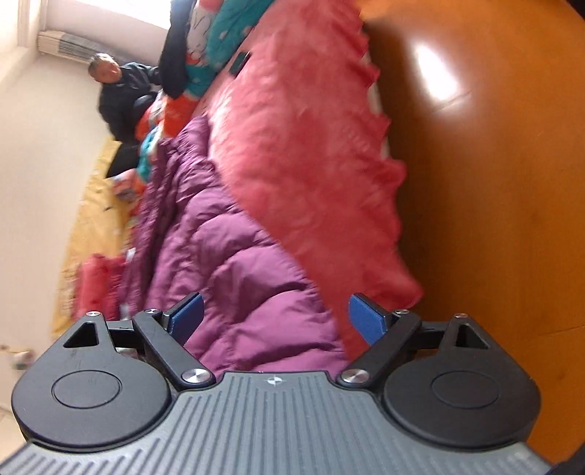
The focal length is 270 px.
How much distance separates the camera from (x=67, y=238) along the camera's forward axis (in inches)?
63.01

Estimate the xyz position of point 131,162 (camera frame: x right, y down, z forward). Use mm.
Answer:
(-1154, -573, 1710)

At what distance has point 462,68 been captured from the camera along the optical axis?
1.964 ft

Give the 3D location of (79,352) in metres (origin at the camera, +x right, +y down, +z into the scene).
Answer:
(-0.059, 0.032, 0.055)

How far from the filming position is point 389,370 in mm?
64

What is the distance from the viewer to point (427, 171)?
0.672 metres

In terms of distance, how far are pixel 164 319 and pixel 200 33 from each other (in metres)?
0.922

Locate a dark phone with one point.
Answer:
[240, 63]

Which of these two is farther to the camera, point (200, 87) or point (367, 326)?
point (200, 87)

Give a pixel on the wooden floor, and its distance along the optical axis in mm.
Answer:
(493, 182), 504 mm

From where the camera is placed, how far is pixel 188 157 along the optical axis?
40.7 cm

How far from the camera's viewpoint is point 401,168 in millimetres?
543

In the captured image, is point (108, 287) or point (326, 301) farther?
point (108, 287)

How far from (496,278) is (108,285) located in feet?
5.684

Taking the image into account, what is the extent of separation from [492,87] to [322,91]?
53.4cm

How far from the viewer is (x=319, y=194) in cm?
39.9

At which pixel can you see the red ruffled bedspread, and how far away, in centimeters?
(311,145), 41.3 centimeters

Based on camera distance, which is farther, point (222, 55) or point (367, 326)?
point (222, 55)

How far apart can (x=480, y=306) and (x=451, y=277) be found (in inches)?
4.24

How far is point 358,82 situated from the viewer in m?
0.579
